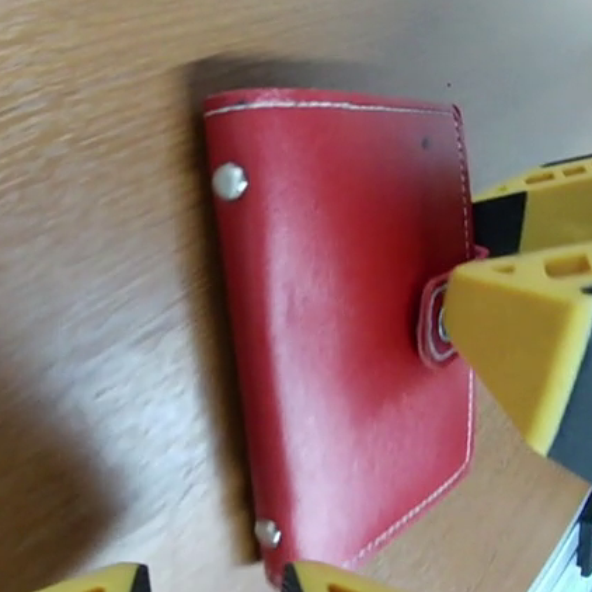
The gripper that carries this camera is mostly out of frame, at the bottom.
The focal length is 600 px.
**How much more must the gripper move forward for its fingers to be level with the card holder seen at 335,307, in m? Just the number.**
0.042

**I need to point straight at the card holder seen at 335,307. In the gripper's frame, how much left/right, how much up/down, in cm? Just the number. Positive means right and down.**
1.9, -2.8

